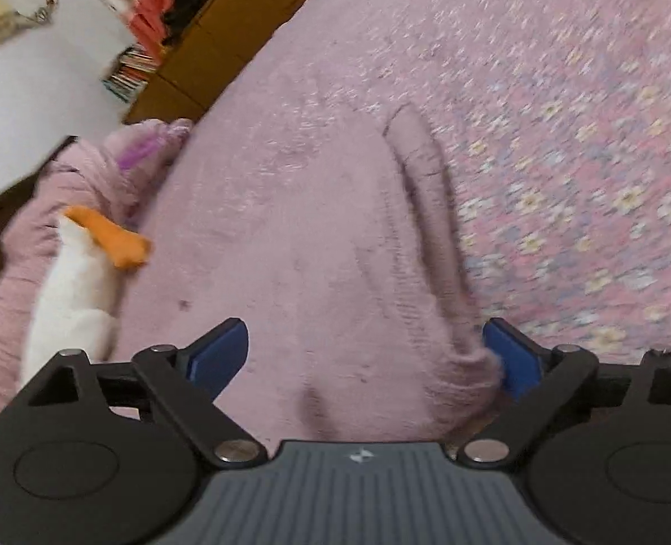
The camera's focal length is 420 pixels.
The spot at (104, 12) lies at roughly 219.5 cm from the camera.
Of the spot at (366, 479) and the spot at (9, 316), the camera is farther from the spot at (9, 316).
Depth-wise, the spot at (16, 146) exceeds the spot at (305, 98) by 116.6 cm.
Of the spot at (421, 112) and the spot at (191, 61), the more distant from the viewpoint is the spot at (191, 61).
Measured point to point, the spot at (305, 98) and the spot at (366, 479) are 48.9 cm apart.
